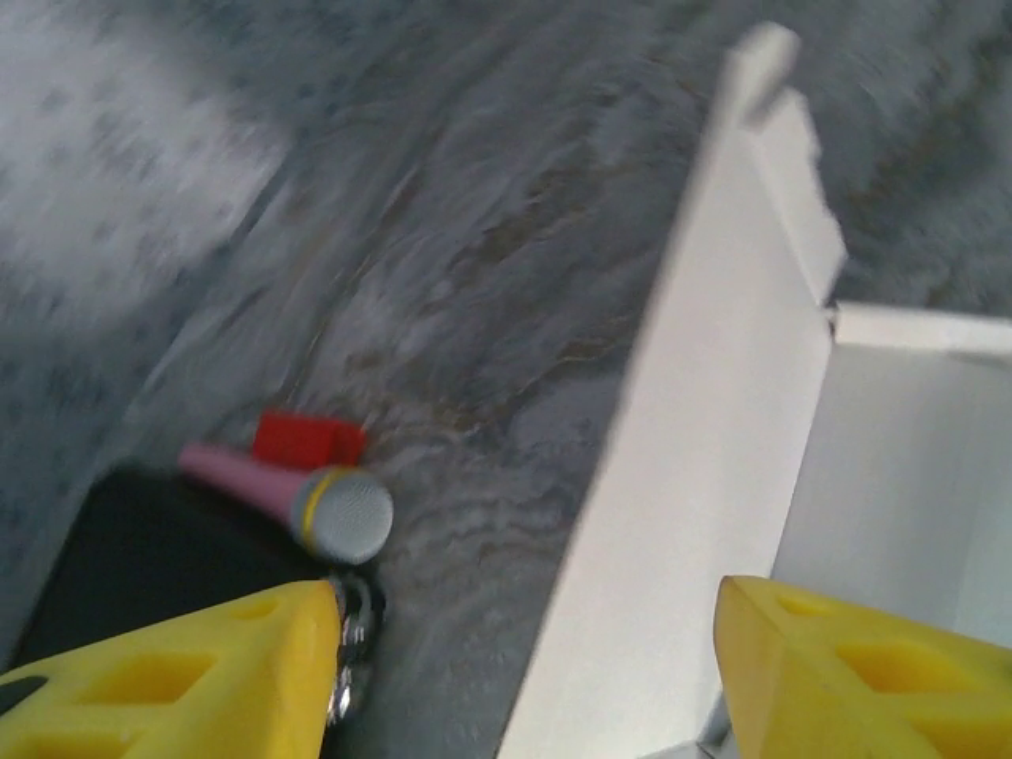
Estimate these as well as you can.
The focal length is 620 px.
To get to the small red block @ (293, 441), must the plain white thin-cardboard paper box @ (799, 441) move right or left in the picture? Left.
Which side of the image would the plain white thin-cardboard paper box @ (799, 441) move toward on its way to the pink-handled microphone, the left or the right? Left.
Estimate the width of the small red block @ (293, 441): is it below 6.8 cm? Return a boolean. True
